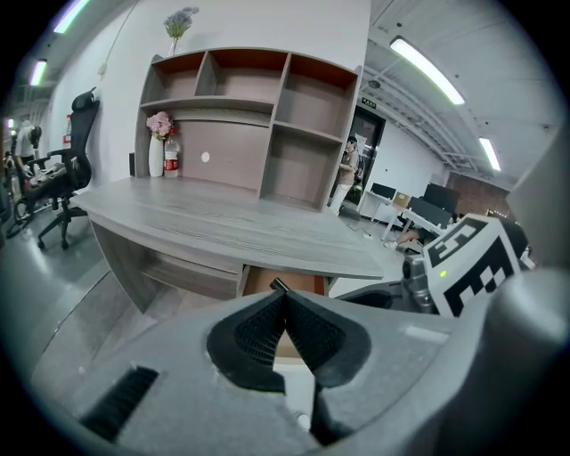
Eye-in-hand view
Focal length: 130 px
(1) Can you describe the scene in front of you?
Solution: A grey wood-grain desk with open shelves stands against a white wall in an office-like room, with flowers and a bottle on it. A black office chair is to the left, and a person and more desks are visible in the background on the right. Your dark gripper fingers are in the foreground, and a black-and-white patterned marker is visible on the right.
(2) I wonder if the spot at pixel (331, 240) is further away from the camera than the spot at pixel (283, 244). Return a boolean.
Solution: true
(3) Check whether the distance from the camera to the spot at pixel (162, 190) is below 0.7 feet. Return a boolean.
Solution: false
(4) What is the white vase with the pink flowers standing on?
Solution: The grey wooden desk.
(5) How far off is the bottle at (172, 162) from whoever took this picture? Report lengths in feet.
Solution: 1.6 feet
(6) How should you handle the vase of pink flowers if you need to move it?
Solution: Grip the vase gently around its body and keep it upright, without squeezing the flowers.
